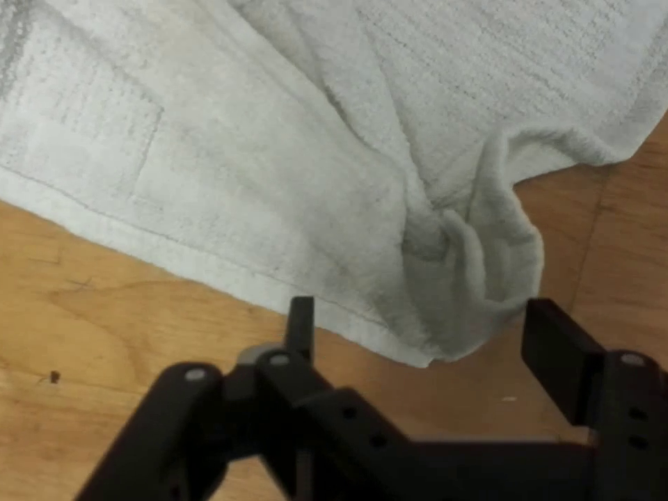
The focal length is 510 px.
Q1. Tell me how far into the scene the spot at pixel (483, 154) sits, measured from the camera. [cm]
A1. 20.5 cm.

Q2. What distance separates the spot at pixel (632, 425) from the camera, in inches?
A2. 3.6 in.

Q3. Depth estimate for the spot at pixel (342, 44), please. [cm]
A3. 20.2 cm.

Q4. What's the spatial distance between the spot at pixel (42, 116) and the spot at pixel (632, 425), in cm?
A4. 23.0 cm.

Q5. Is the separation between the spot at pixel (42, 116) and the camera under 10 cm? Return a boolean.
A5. False

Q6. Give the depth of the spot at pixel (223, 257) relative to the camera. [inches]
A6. 8.7 in.

